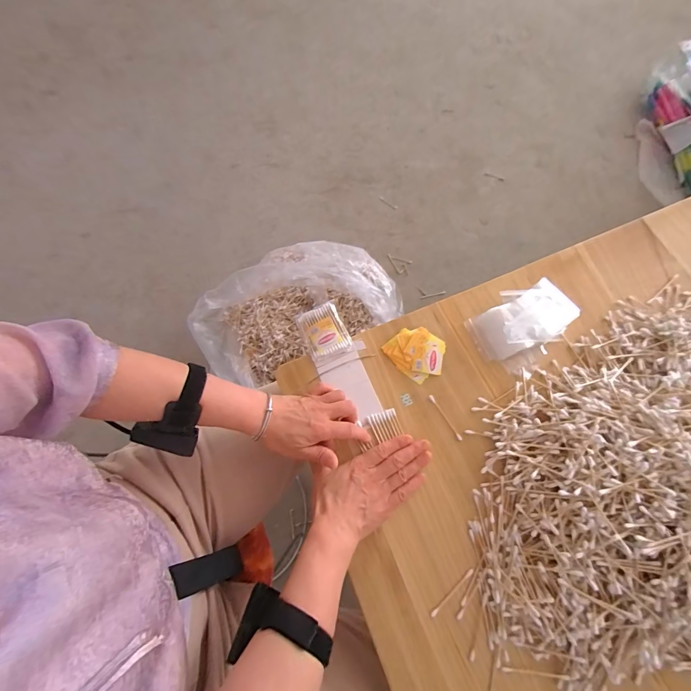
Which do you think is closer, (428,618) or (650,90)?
(428,618)

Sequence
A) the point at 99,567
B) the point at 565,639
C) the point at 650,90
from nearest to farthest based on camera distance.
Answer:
the point at 99,567 → the point at 565,639 → the point at 650,90

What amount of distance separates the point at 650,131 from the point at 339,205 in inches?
40.33

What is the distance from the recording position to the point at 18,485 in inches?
9.31

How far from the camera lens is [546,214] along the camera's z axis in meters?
1.06

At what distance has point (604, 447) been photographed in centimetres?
39.5

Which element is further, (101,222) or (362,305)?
(101,222)

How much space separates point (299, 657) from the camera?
28.7cm

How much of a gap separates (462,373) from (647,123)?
1.30 m

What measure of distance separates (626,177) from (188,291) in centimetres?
139.9

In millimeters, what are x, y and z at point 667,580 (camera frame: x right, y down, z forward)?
(319, 233, 349)

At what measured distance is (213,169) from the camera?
3.974 ft

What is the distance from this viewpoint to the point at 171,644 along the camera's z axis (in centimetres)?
27.0

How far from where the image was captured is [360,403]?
1.527 ft

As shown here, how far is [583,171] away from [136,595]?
1436 mm

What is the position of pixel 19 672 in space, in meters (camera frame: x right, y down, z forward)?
(-0.157, 0.157, 0.169)

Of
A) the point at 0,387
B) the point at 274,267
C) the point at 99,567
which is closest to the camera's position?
the point at 99,567

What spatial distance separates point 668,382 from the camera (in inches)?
16.47

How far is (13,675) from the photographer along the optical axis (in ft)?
0.55

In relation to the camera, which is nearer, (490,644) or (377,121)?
(490,644)

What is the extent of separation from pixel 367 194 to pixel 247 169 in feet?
1.41

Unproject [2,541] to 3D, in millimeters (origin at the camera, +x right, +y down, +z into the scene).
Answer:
(-188, 107, 192)

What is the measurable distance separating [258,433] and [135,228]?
1107mm
